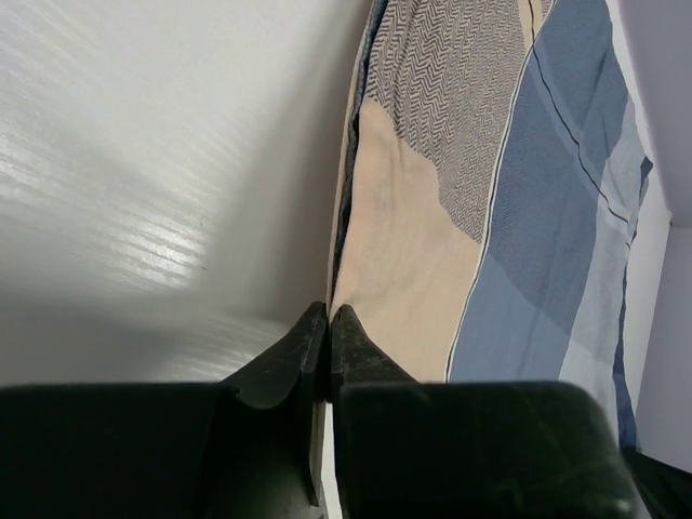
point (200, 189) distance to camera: 139 millimetres
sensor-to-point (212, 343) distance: 147 millimetres
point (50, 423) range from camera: 32 millimetres
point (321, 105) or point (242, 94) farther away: Point (321, 105)
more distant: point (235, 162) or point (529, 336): Point (529, 336)
